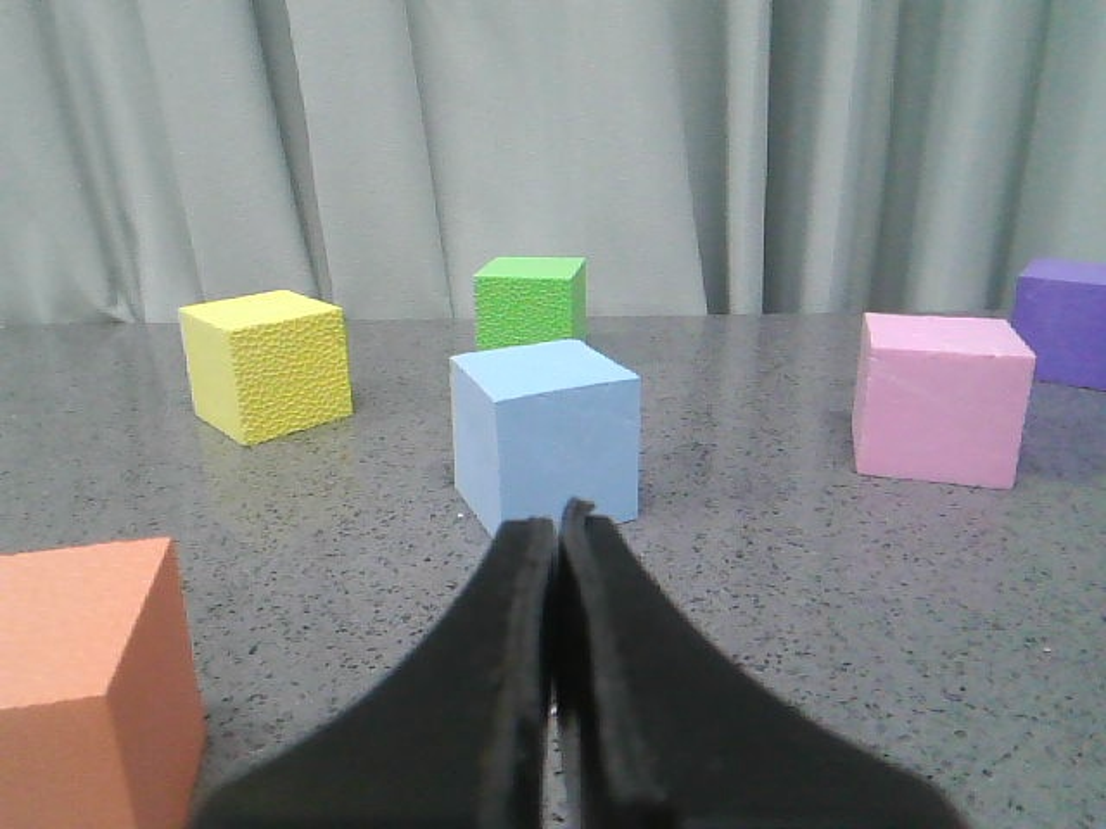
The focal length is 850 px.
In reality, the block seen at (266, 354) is eight centimetres wide.
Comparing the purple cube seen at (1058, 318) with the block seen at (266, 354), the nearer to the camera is the block.
